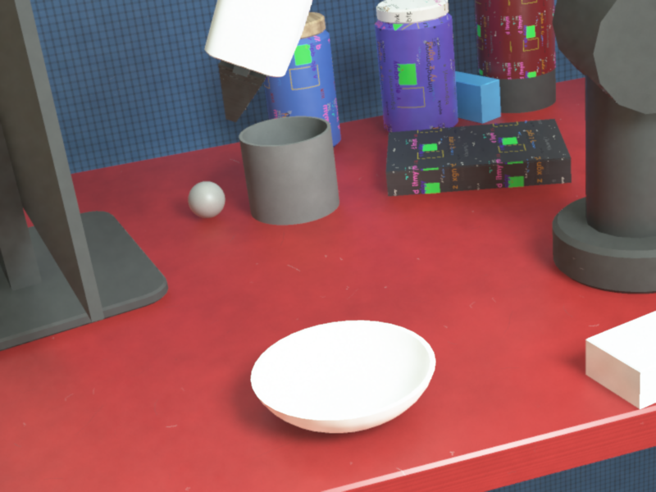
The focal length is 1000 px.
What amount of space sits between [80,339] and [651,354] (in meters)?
0.41

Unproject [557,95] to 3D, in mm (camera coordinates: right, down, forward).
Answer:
(270, -178, 1175)

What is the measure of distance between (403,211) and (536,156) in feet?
0.45

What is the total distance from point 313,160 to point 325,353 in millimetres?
269

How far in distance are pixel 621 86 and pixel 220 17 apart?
268mm

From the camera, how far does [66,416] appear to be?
0.66 m

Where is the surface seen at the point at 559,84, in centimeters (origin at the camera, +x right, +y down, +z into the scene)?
(28.3, -19.8, 121.6)

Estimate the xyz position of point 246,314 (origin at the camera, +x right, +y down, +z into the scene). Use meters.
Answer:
(-0.062, 0.052, 0.763)

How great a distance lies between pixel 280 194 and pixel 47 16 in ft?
1.45

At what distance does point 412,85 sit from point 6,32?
54.0 cm

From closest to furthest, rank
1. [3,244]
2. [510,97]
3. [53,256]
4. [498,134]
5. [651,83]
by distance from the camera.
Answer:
[651,83] < [53,256] < [3,244] < [498,134] < [510,97]

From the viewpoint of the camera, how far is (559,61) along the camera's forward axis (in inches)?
52.86

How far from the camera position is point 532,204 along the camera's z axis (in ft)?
2.92

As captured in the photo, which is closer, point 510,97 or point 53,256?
point 53,256

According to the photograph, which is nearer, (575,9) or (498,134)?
(575,9)

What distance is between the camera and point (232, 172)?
3.472 ft

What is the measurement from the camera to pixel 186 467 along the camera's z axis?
59.4cm

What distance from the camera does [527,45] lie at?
43.28 inches

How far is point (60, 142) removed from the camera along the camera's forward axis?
0.57 metres

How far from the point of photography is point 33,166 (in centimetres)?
67.4

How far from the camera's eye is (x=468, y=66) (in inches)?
51.67

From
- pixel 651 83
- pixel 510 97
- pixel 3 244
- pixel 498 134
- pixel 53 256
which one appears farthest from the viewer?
pixel 510 97
